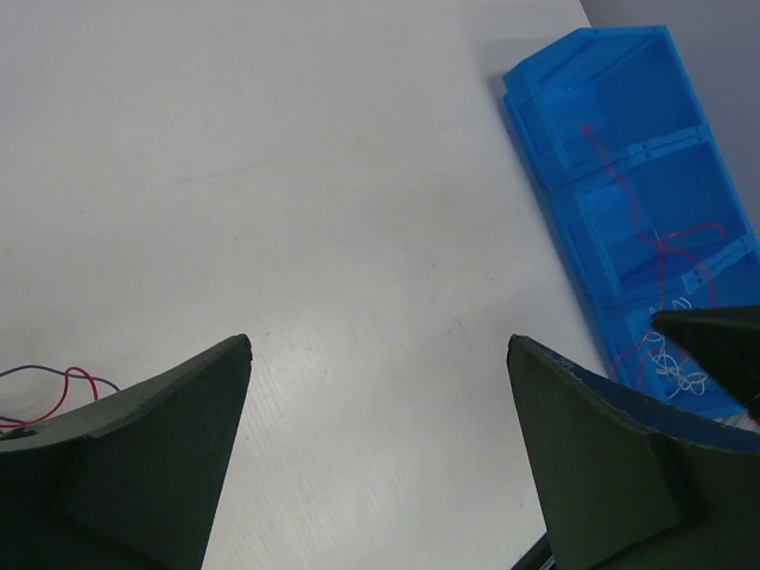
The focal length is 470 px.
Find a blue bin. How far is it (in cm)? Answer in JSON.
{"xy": [619, 82], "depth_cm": 66.1}
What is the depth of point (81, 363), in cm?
31.7
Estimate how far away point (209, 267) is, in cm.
37.1
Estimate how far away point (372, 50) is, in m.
0.499
